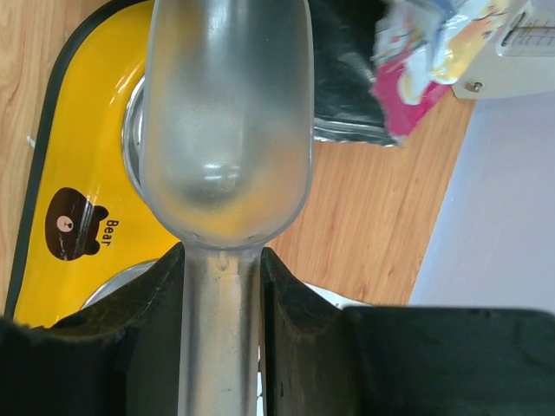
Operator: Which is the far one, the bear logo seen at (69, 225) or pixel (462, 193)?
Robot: pixel (462, 193)
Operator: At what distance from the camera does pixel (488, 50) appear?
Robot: 47.1 cm
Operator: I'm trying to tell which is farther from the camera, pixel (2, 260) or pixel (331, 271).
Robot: pixel (331, 271)
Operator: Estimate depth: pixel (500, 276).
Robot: 60.6 cm
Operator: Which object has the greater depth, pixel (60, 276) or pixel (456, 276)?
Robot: pixel (456, 276)
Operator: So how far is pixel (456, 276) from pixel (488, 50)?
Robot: 35.7 cm
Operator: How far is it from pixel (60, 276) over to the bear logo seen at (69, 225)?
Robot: 3.9 cm
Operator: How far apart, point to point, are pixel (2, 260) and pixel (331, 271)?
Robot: 38.4 cm
